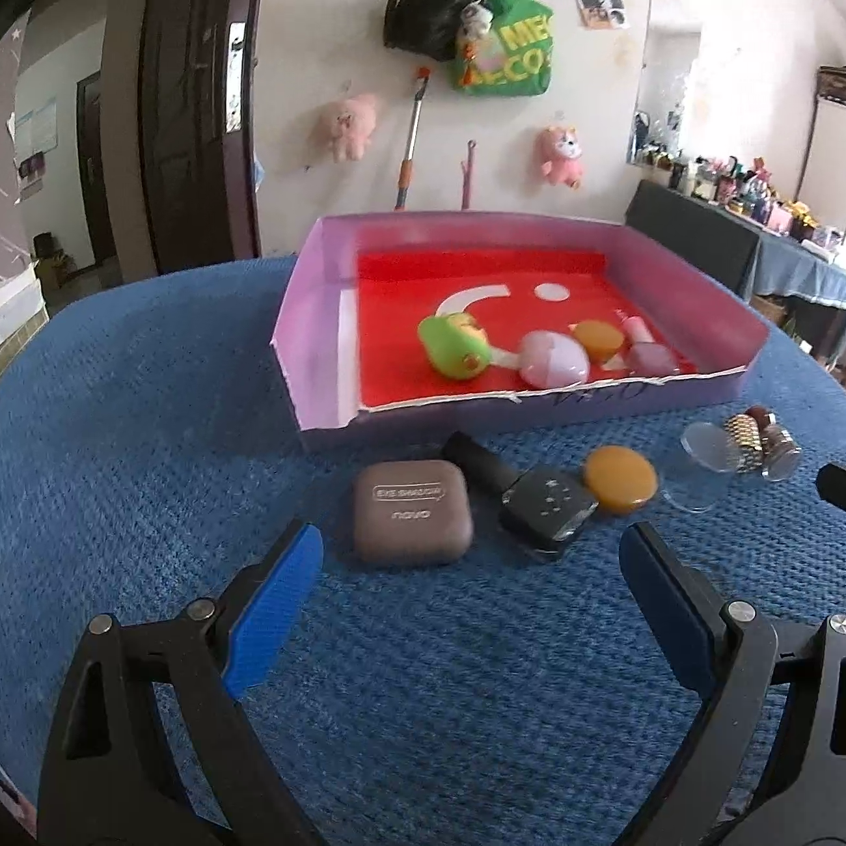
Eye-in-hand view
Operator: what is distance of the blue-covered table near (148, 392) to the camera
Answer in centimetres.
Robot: The blue-covered table near (148, 392) sits about 21.8 cm away.
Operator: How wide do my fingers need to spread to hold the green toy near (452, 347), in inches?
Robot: Around 1.5 in across.
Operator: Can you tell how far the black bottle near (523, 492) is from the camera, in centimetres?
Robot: It's 17.5 cm away.
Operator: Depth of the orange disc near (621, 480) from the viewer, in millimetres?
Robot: Roughly 185 mm from the viewpoint.
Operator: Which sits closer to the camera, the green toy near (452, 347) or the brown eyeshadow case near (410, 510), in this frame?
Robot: I'd say the brown eyeshadow case.
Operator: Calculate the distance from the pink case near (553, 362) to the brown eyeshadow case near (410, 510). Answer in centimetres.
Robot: Somewhere around 13.3 cm.
